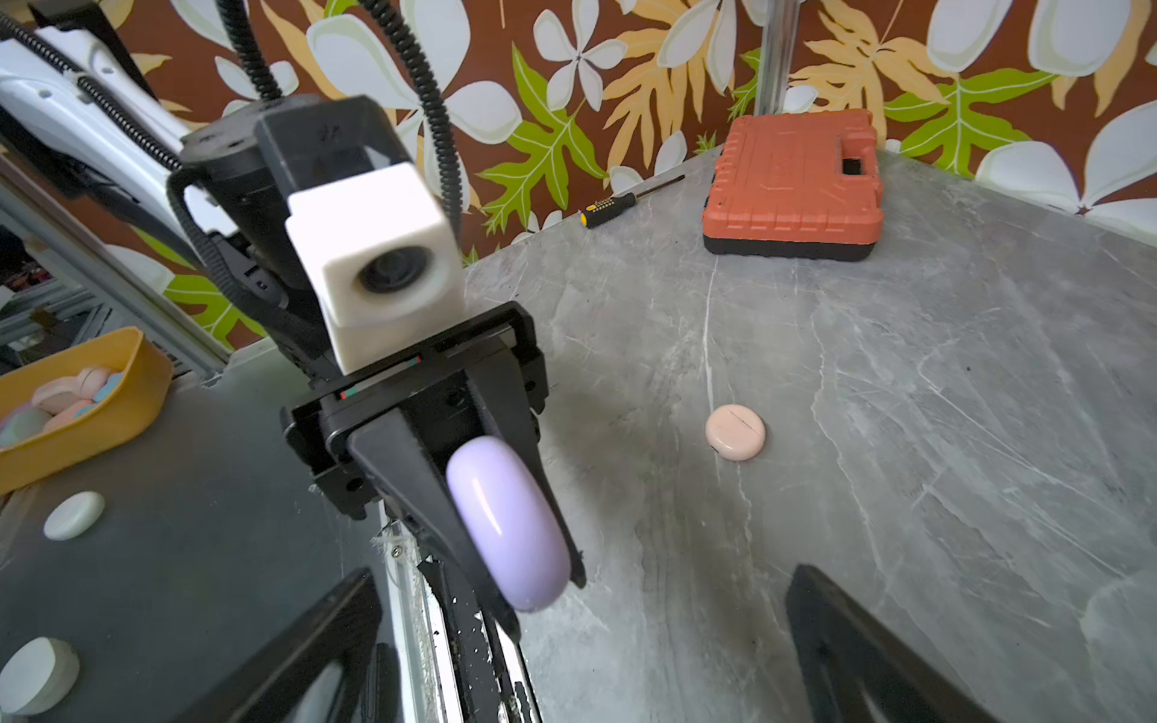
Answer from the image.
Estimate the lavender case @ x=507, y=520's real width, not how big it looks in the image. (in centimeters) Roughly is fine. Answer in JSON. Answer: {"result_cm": 2}
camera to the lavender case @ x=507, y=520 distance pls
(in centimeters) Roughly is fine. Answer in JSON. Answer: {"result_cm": 11}
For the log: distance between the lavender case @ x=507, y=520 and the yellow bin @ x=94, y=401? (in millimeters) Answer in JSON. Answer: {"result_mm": 741}
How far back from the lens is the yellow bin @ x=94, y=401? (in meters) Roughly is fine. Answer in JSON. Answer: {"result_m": 0.53}
